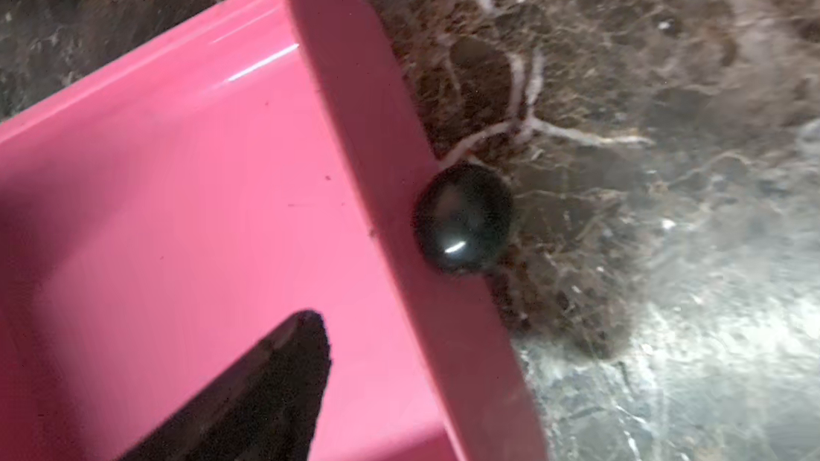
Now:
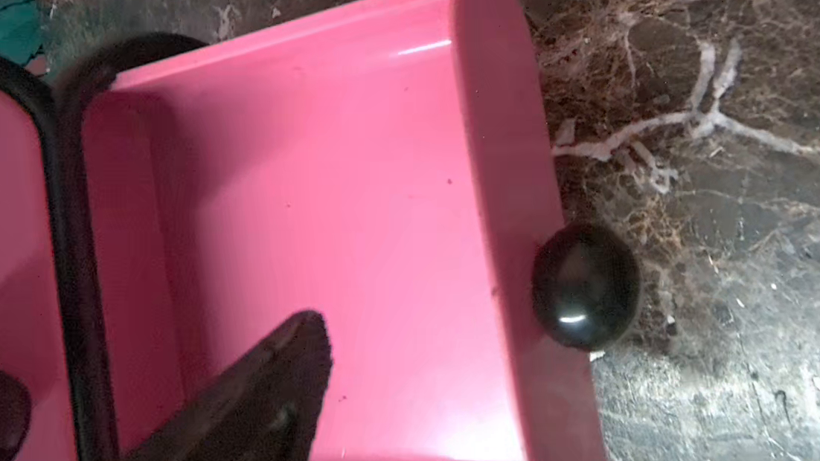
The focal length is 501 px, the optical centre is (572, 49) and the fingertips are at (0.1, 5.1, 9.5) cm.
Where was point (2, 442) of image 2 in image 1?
out of view
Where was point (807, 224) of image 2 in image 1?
[618, 208]
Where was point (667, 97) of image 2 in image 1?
[489, 110]
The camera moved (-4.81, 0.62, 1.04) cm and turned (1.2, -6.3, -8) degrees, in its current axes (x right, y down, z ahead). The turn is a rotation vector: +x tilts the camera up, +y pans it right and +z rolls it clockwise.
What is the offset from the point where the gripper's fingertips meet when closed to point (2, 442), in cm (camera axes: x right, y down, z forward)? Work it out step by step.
Same point in image 1: out of view, so can't triangulate
Depth by eye ≈ 11.8 cm
Right of the camera ≈ -13.5 cm
Down from the camera ≈ 8.7 cm
Offset = (right, down, depth) - fingertips = (-13.5, 8.7, 11.8) - (0.1, 5.1, 9.5) = (-13.6, 3.6, 2.3) cm
If I closed now, would that point be between the fingertips? no
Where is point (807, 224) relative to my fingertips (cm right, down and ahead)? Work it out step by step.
Same point in image 1: (618, 208)
Lens distortion: small
Without the rotation = (618, 208) rotated by (-1.2, 6.3, 8) degrees = (651, 231)
Shift in x = 651 - 807 = -156 px
Pixels from centre = 651 - 572 = 79 px
Depth = (focal length × move right - pixels from centre × move ahead) / shift = (501 × (-4.81) - 79 × 1.04) / (-156) = (-2409.81 - 82.16) / (-156) = -2491.97 / (-156) = 16.0 cm
Right of the camera ≈ 7.5 cm
Down from the camera ≈ 5.2 cm
Offset = (right, down, depth) - fingertips = (7.5, 5.2, 16.0) - (0.1, 5.1, 9.5) = (7.4, 0.1, 6.5) cm
If I closed now, would that point be between the fingertips? no
